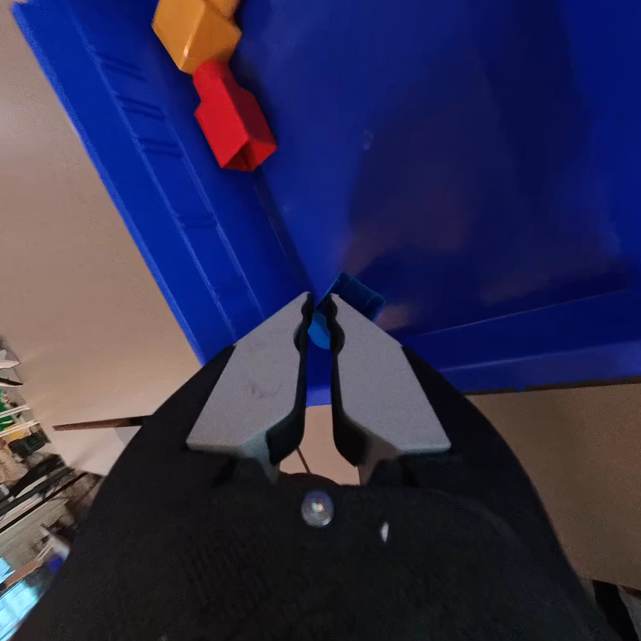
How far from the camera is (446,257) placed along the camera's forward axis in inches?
6.54

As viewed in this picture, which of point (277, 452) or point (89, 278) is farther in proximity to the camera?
point (89, 278)

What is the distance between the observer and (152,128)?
162mm

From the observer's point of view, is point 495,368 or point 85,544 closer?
point 85,544

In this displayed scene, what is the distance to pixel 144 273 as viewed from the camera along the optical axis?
332mm

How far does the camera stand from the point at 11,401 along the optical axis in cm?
107.0

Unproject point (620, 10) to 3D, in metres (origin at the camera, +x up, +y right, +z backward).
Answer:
(0.121, 0.117, -0.105)

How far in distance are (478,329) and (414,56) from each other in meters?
0.152

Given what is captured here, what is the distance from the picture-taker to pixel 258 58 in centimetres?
17.7

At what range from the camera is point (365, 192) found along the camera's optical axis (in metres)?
0.175

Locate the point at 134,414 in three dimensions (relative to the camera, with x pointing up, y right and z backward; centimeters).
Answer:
(-18.0, -35.5, -51.2)

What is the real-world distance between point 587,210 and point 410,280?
89 millimetres

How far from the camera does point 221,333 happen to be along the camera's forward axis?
0.166 metres

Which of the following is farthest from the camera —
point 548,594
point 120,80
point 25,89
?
point 25,89

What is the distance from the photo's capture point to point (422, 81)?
0.142 metres

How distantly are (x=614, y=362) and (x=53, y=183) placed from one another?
0.569 metres

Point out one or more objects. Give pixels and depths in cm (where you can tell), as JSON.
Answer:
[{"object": "blue block", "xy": [350, 298]}, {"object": "joined red block", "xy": [232, 121], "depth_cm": 16.6}, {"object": "blue bin", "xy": [451, 139], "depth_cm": 14.6}]

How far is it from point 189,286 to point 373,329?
0.114m
